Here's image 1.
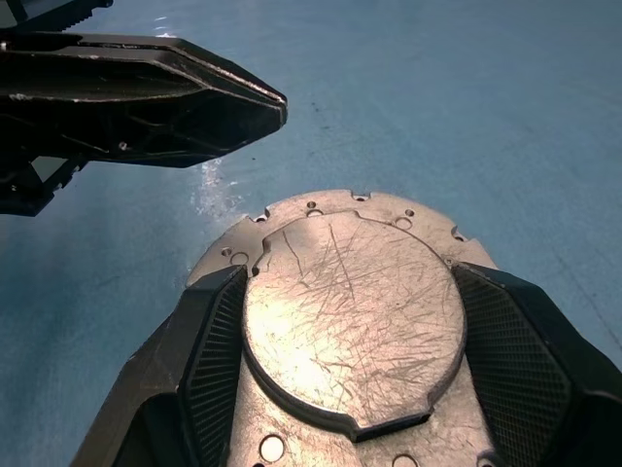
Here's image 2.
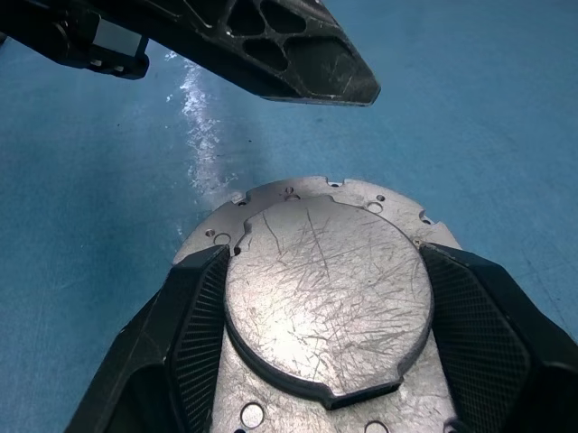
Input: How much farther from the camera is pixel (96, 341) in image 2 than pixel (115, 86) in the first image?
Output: 0.042 metres
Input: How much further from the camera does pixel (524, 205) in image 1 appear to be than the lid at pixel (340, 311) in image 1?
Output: Approx. 0.088 metres
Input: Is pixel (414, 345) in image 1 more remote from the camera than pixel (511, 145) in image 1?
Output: No
